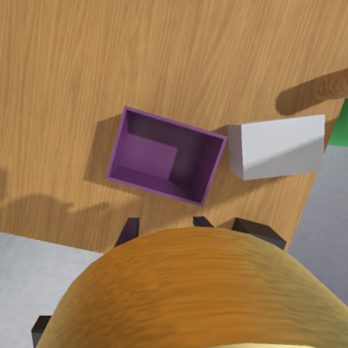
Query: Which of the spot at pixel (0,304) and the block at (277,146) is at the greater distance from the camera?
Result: the spot at pixel (0,304)
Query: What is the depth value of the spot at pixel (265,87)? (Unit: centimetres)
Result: approx. 28.2 cm
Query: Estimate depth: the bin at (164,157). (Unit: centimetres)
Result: approx. 28.6 cm
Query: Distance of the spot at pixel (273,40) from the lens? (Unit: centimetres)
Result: approx. 27.2 cm
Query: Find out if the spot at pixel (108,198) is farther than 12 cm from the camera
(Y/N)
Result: Y
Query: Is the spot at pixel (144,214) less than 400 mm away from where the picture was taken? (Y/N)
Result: Y
